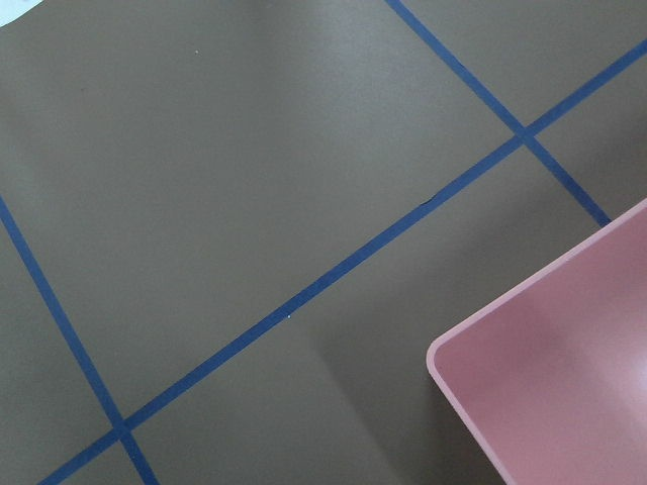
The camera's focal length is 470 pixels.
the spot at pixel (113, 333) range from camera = 390 mm
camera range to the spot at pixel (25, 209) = 423 mm
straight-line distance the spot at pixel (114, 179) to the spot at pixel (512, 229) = 344 mm
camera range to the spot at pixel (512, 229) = 375 mm
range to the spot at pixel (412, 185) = 391 mm
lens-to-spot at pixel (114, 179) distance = 420 mm
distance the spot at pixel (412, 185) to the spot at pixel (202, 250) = 185 mm
